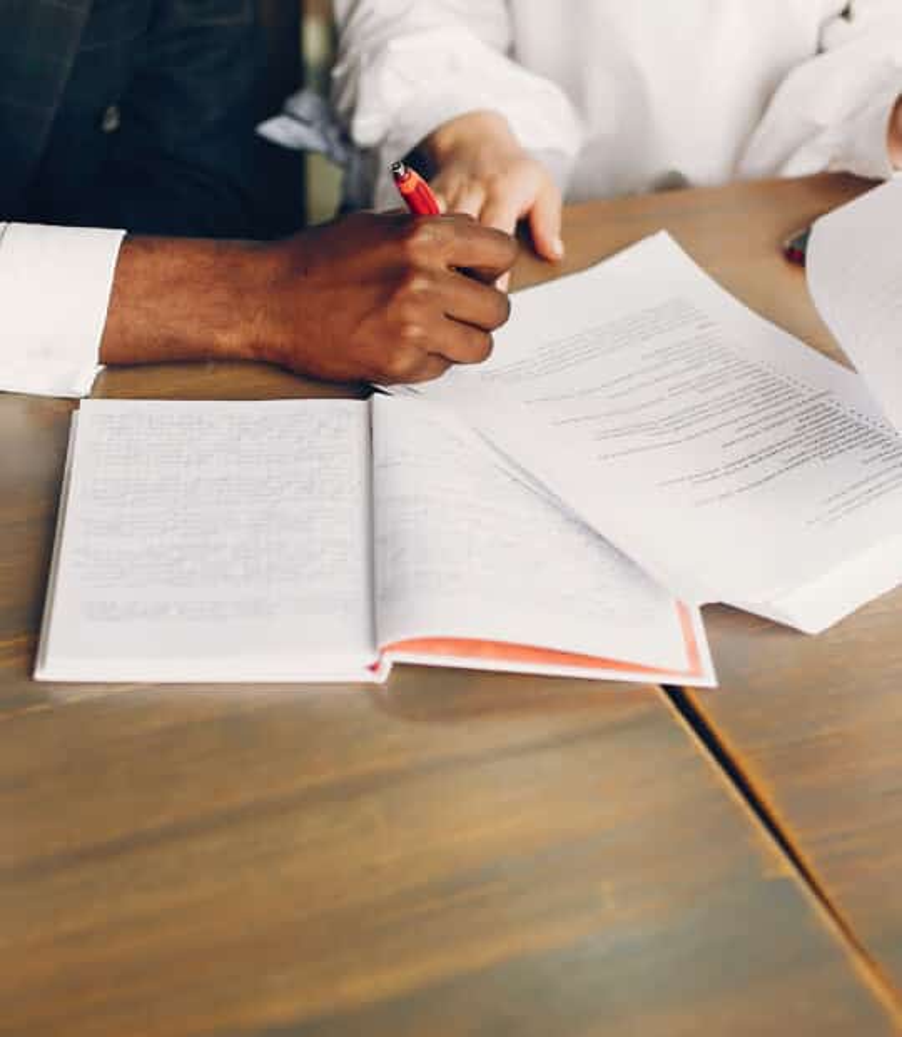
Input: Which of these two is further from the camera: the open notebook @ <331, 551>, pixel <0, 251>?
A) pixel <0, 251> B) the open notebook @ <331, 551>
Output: A
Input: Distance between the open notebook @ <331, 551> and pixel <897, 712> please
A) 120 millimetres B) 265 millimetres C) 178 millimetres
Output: B
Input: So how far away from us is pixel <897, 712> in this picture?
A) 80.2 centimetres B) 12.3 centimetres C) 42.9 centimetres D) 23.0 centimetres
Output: A
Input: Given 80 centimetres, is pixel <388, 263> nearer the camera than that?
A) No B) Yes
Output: A
